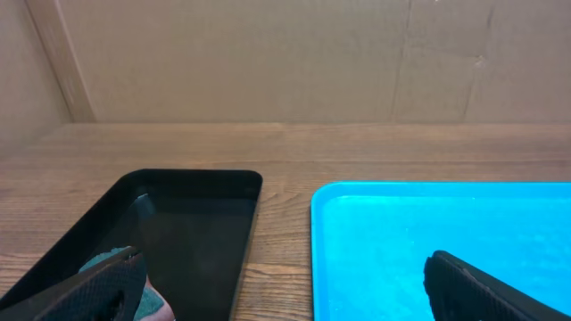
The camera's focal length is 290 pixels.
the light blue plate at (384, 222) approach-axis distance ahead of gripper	20.9 centimetres.
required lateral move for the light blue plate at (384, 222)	Right.
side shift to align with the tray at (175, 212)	Left: 14.3 centimetres.
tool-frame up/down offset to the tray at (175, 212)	Down: 14.9 centimetres.
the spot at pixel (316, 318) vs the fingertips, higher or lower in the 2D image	Lower.
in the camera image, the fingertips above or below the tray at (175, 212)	Below.
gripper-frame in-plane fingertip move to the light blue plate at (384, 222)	Right: 11.6 centimetres; down: 14.6 centimetres.
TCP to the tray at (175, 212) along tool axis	23.3 centimetres.
